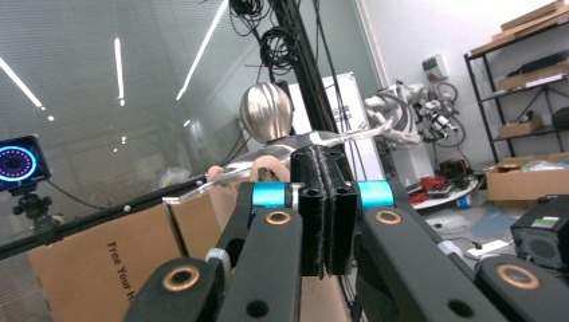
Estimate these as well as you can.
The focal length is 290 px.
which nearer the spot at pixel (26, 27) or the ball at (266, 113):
the ball at (266, 113)
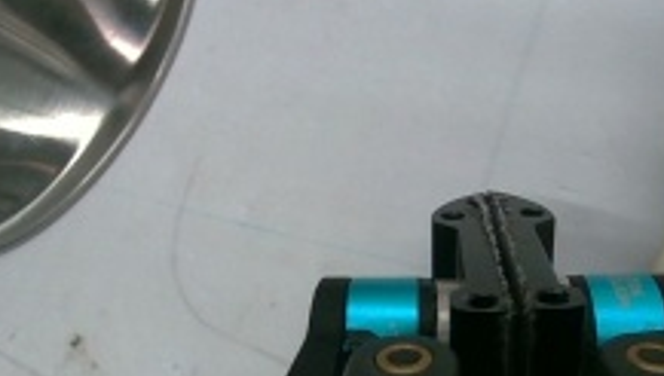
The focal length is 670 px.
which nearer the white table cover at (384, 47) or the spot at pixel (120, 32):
the white table cover at (384, 47)
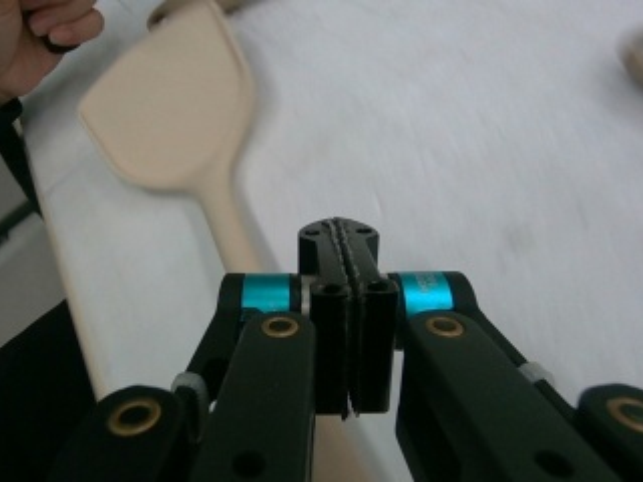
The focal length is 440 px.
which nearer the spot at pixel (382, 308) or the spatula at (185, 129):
the spot at pixel (382, 308)
